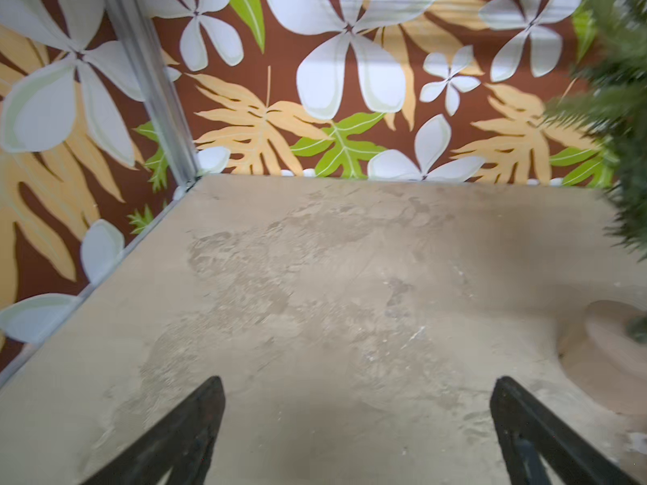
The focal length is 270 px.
How far off is the tan pot at column 632, row 376 from the hand's fingertips in m? Digits only.
Answer:
0.238
